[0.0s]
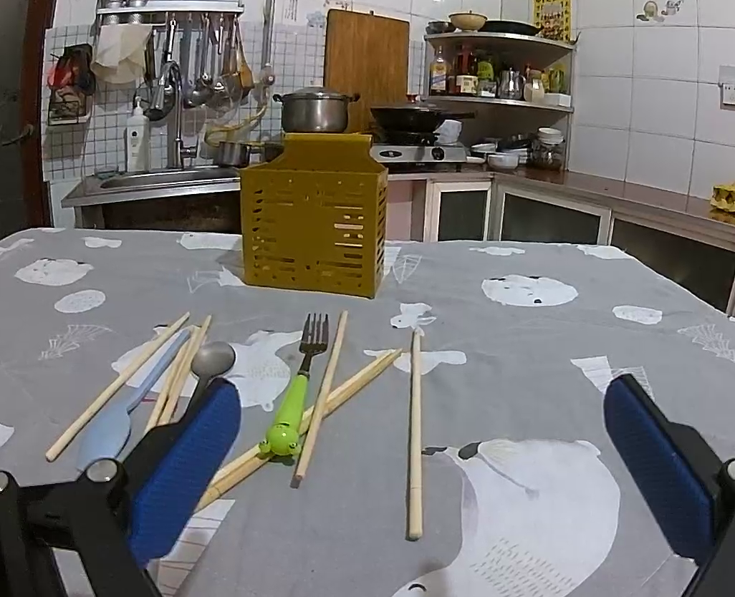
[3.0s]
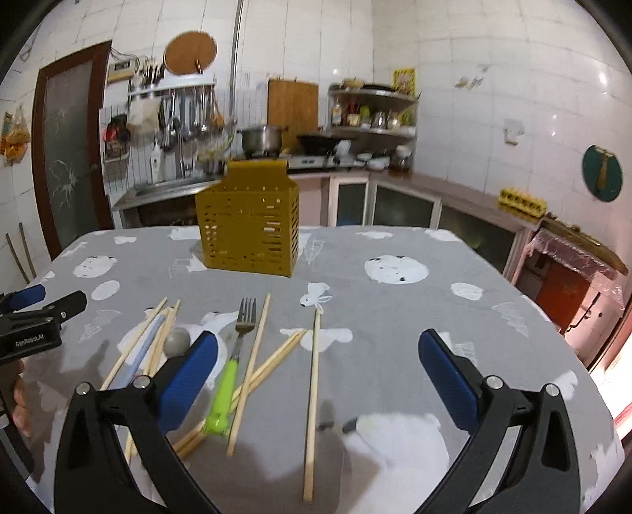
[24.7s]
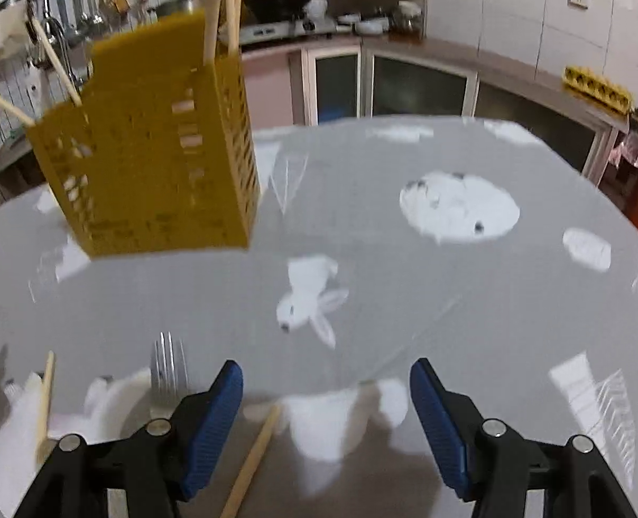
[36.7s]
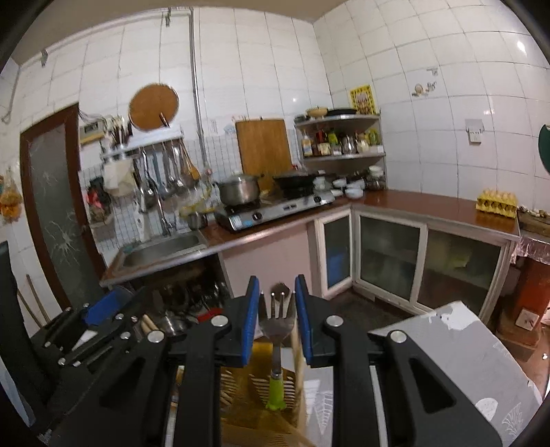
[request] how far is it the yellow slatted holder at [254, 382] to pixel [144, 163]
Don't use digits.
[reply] one hundred thirty-seven centimetres
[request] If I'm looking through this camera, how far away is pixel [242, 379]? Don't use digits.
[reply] twenty centimetres
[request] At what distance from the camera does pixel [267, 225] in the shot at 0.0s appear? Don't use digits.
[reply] forty-six centimetres
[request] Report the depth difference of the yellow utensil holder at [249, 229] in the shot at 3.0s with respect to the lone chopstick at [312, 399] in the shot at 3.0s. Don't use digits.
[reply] sixteen centimetres
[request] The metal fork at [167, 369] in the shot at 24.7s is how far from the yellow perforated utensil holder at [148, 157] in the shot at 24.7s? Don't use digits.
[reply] thirteen centimetres
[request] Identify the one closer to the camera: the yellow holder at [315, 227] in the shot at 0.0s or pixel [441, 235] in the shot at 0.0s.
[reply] the yellow holder at [315, 227] in the shot at 0.0s
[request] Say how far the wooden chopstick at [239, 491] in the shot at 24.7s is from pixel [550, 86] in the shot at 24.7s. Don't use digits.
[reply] one hundred twenty centimetres
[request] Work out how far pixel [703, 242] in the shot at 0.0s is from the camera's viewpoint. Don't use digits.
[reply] ninety-seven centimetres
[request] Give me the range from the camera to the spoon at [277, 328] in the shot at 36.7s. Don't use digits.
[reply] twelve centimetres
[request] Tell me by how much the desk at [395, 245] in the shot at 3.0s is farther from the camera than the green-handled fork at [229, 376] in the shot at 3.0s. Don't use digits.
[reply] twenty-eight centimetres
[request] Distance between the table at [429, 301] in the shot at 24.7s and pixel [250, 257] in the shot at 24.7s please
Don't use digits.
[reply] twelve centimetres
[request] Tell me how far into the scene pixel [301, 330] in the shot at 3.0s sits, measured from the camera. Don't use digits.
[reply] twenty-seven centimetres
